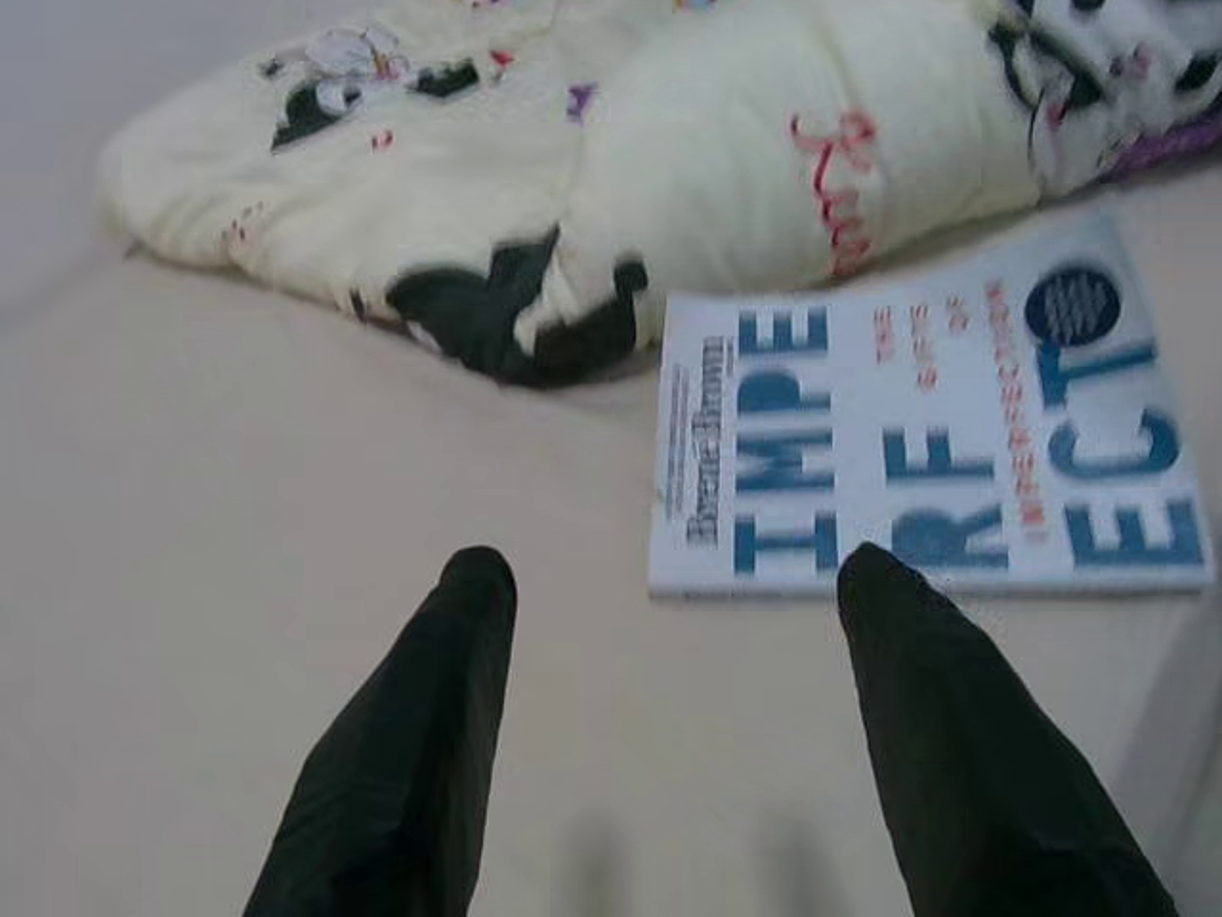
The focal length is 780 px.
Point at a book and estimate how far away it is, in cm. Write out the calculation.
Pixel: (925, 449)
Endpoints: (660, 398), (1173, 394)
Size in the image = √((1173 − 660)² + (398 − 394)²) = 513 px
Actual size ≈ 19.5 cm
Depth = focal length × actual size / size in the image = 780 × 19.5 / 513 = 29.6 cm
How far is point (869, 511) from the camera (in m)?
0.304
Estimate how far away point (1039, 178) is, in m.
0.396
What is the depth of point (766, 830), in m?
0.249
